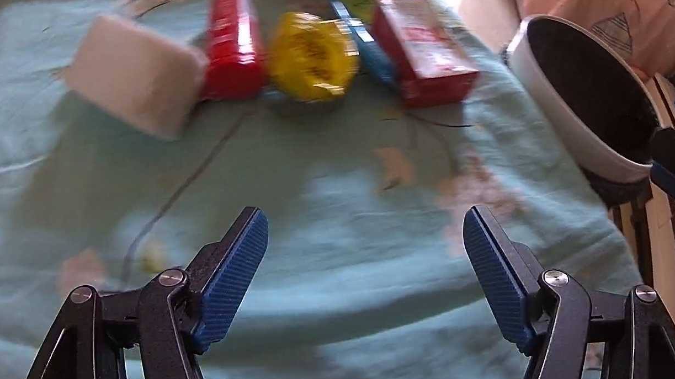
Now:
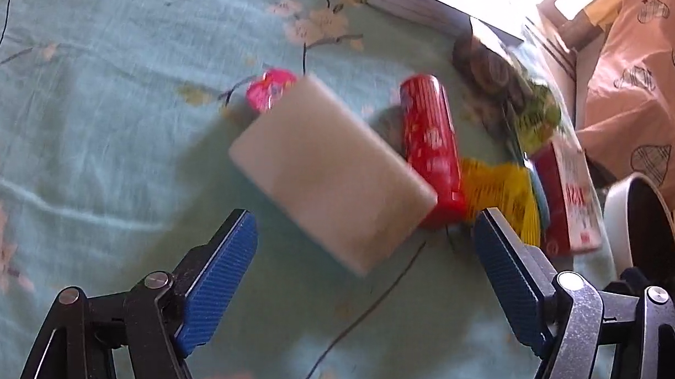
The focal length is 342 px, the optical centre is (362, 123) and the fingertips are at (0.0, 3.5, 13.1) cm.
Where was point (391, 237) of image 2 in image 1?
[167, 94]
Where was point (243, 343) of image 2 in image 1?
[87, 225]
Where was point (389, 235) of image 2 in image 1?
[164, 92]
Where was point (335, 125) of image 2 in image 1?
[115, 33]
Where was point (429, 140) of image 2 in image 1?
[216, 26]
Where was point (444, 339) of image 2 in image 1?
[277, 199]
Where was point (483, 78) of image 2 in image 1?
out of view
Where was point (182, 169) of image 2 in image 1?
[54, 118]
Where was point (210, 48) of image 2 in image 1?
[71, 43]
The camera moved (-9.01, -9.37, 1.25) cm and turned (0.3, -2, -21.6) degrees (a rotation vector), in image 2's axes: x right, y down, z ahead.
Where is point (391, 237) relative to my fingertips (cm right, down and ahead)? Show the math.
Match in image 1: (167, 94)
Lens distortion: too large to triangulate
Estimated depth ≈ 13.8 cm
Right of the camera ≈ 1.2 cm
Down from the camera ≈ 4.8 cm
Offset = (right, down, depth) - fingertips = (1.2, 4.8, 13.8) - (0.0, 3.5, 13.1) = (1.2, 1.3, 0.7) cm
Between the fingers? maybe
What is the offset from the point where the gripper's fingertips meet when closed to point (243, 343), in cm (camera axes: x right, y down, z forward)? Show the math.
Match in image 1: (87, 225)
Lens distortion: too large to triangulate
Estimated depth ≈ 11.5 cm
Right of the camera ≈ -5.0 cm
Down from the camera ≈ 9.2 cm
Offset = (right, down, depth) - fingertips = (-5.0, 9.2, 11.5) - (0.0, 3.5, 13.1) = (-5.0, 5.7, -1.6) cm
Between the fingers? no
